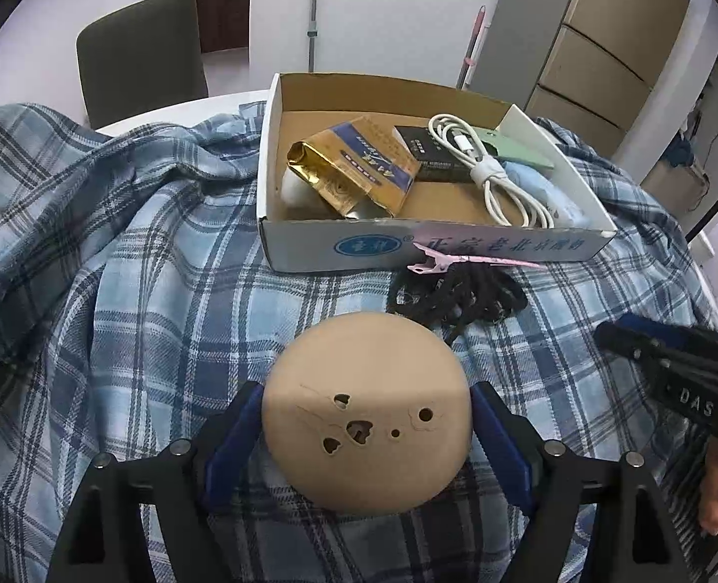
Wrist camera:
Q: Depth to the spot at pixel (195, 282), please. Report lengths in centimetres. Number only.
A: 14
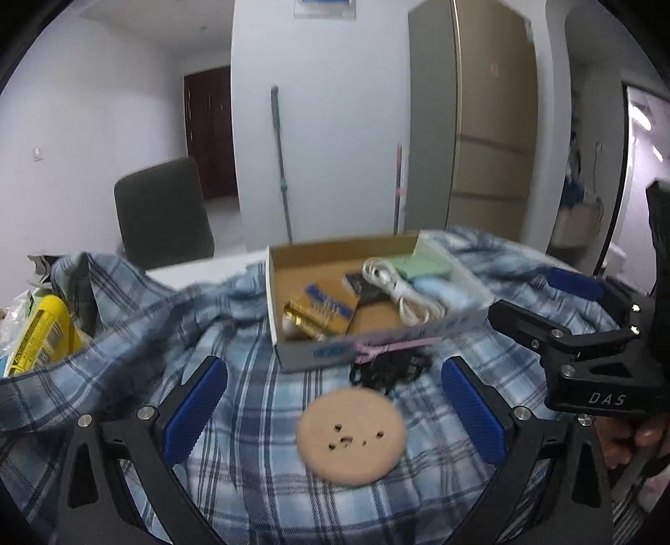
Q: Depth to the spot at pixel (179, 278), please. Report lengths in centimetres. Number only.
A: 37
